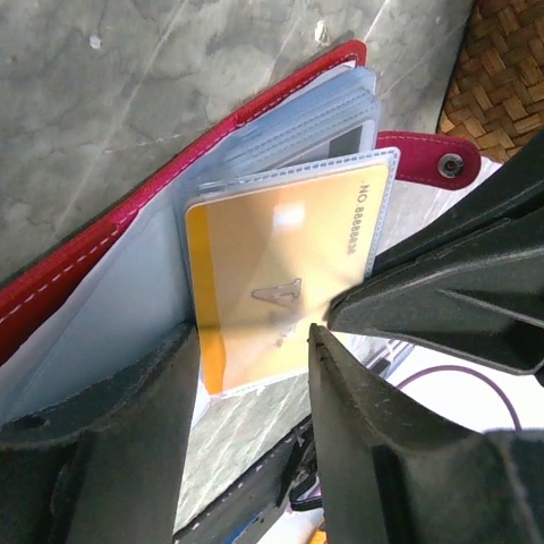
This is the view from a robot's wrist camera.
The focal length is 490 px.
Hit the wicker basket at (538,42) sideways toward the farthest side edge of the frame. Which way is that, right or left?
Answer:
Left
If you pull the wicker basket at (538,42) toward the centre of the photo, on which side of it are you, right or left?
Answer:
Left
